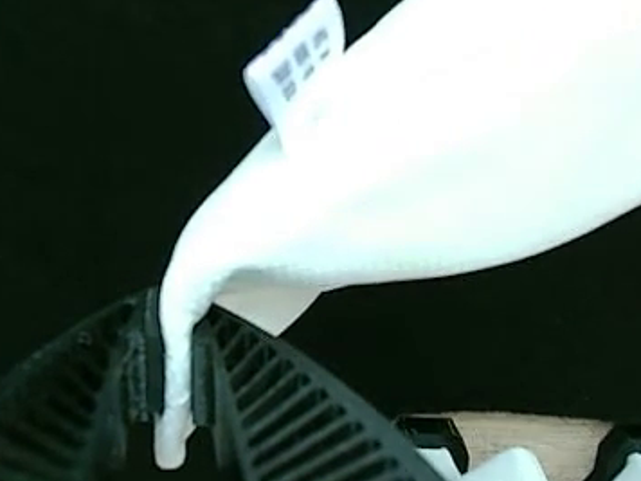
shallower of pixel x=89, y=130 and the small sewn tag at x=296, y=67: The small sewn tag at x=296, y=67
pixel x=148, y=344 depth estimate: 12 cm
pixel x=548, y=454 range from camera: 23 cm
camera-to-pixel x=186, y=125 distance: 18 cm
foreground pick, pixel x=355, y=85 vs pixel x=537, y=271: Pixel x=355, y=85
